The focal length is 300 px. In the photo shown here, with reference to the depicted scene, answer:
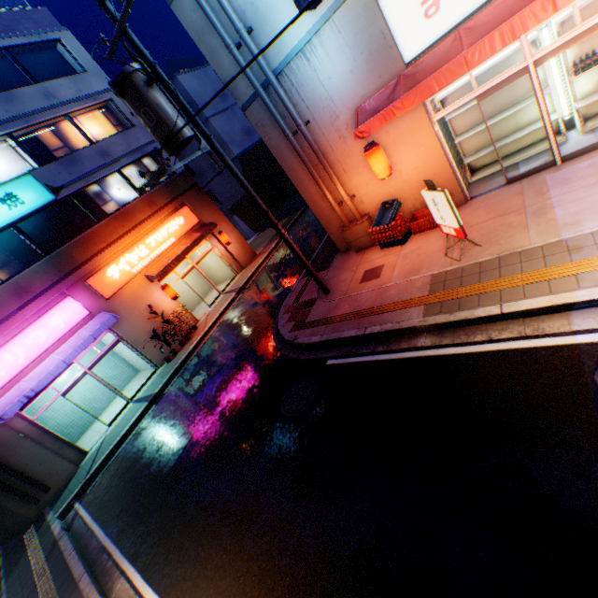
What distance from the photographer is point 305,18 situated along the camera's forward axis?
709cm

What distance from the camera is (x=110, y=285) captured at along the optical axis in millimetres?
13961

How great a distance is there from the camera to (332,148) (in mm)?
8883

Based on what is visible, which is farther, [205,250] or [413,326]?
[205,250]

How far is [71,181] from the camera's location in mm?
13641

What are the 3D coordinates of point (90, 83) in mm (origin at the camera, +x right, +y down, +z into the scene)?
(-10597, -10928, 15172)

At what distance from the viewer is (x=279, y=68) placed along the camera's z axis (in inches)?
316

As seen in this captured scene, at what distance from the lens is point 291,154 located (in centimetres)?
954

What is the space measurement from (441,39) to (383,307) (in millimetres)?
6055

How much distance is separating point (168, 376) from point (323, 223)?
30.9 feet

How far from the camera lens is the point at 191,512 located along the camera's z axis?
645 cm

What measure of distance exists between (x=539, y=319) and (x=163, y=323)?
1526 cm

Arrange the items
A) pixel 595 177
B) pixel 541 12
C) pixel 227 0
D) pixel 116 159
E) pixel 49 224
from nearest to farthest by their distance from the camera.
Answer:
pixel 541 12, pixel 595 177, pixel 227 0, pixel 49 224, pixel 116 159

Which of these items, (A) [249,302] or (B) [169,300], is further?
(B) [169,300]

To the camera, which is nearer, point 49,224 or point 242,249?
point 49,224

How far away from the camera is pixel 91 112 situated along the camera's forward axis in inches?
611

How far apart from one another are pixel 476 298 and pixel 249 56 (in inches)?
332

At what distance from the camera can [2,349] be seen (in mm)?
10969

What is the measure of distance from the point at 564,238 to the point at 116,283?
1604 centimetres

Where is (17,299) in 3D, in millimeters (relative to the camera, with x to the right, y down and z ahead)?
(-10828, 18, 11492)

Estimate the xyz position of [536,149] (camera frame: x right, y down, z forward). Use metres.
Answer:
(6.44, -4.06, 8.10)

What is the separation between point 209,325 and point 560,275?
13.6 meters

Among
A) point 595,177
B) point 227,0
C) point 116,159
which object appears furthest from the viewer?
point 116,159
